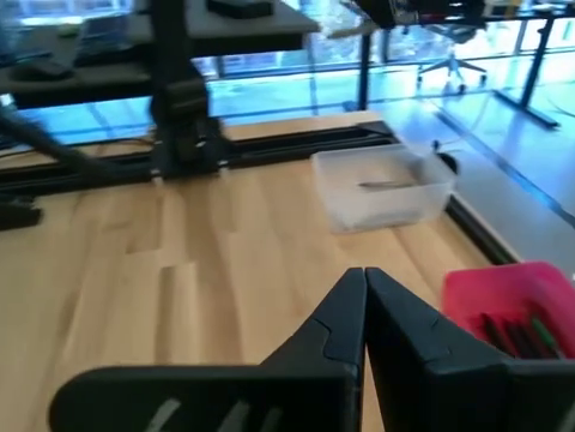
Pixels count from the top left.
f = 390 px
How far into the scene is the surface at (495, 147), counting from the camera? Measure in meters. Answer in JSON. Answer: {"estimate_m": 2.50}
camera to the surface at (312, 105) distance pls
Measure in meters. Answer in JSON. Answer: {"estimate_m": 3.11}
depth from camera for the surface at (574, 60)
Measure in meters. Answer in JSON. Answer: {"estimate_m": 3.82}
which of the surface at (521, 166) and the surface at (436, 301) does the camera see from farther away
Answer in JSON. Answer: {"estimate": "surface at (521, 166)"}
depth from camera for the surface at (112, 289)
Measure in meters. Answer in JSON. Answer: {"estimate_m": 0.48}
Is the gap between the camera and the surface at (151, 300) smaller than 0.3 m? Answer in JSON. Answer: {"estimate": false}
